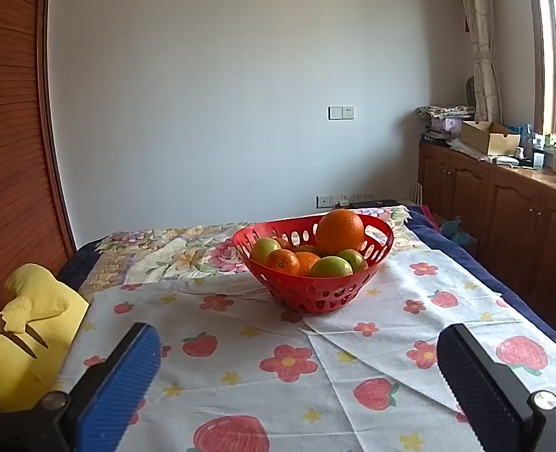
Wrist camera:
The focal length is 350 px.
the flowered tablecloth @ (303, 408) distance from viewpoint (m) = 0.34
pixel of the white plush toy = Not visible.
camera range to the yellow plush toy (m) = 0.50
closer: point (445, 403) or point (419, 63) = point (445, 403)
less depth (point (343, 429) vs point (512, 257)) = point (343, 429)
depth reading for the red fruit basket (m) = 0.46
